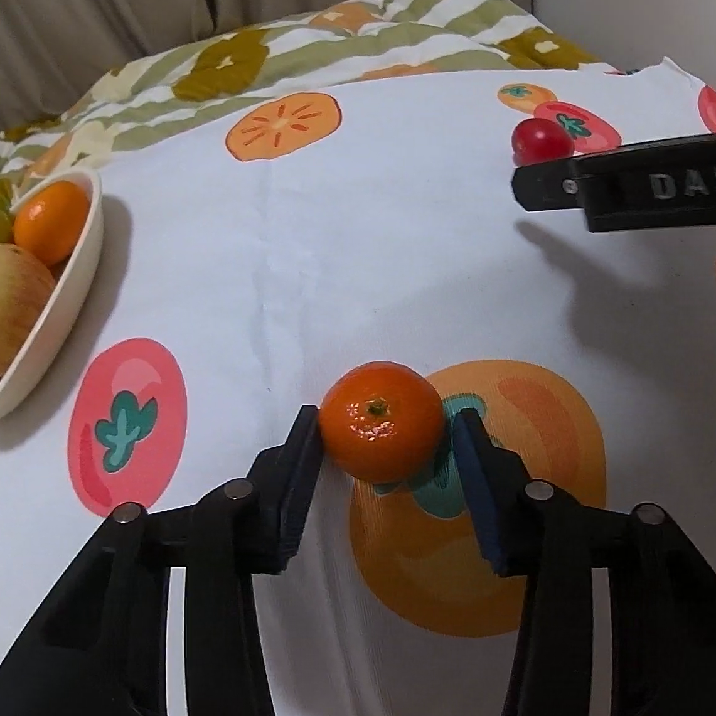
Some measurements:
Q: How broad is the small orange mandarin? Use cm. A rough figure will do.
A: ~4 cm
Q: Could you estimate how far the small orange mandarin is from the camera? Use cm. A rough figure will do.
A: ~10 cm
Q: depth of the cream bowl
Use cm. A rough figure will do.
A: ~15 cm
